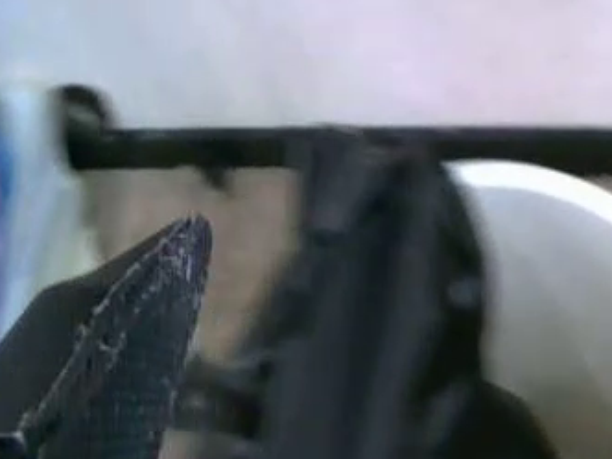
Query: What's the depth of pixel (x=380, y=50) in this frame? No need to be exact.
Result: 55 centimeters
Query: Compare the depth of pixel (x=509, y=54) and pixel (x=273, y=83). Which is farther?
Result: pixel (x=273, y=83)
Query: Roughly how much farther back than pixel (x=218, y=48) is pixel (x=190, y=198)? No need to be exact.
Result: 13 centimeters
